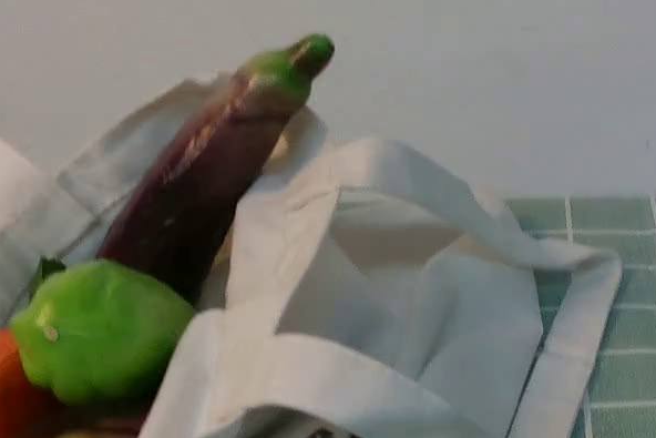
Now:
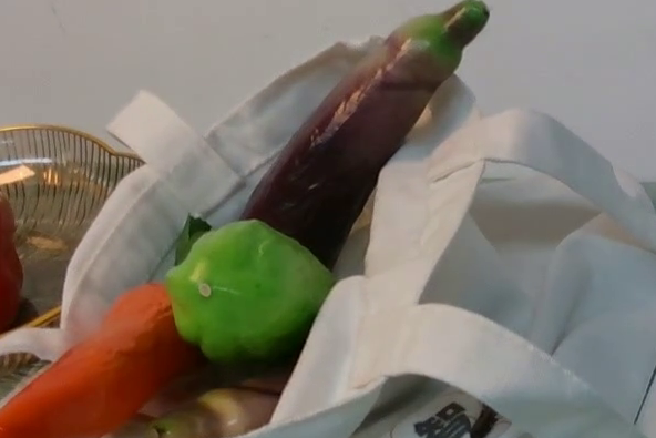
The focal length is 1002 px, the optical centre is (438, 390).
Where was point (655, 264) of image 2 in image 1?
[521, 279]
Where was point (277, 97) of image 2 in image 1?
[127, 135]
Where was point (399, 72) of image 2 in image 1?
[248, 107]
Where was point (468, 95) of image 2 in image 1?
[321, 126]
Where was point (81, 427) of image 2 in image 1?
out of view
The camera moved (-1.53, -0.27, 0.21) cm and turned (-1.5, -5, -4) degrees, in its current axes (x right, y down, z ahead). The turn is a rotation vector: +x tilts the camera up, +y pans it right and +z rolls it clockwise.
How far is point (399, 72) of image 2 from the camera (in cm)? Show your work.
In image 1: (248, 107)
Lens distortion: small
Without the rotation = (248, 107) rotated by (1.5, 5, 4) degrees = (357, 72)
Parallax in x = 357 - 399 = -42 px
Pixels from centre = 357 - 438 = -81 px
Depth = (focal length * move right - pixels from centre * move ahead) / parallax = (1002 * (-1.53) - (-81) * 0.21) / (-42) = (-1533.06 - (-17.01)) / (-42) = -1516.05 / (-42) = 36.1 cm
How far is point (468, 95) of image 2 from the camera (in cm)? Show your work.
In image 1: (321, 126)
Lens distortion: small
Without the rotation = (321, 126) rotated by (1.5, 5, 4) degrees = (428, 95)
Parallax in x = 428 - 468 = -40 px
Pixels from centre = 428 - 438 = -10 px
Depth = (focal length * move right - pixels from centre * move ahead) / parallax = (1002 * (-1.53) - (-10) * 0.21) / (-40) = (-1533.06 - (-2.1)) / (-40) = -1530.96 / (-40) = 38.3 cm
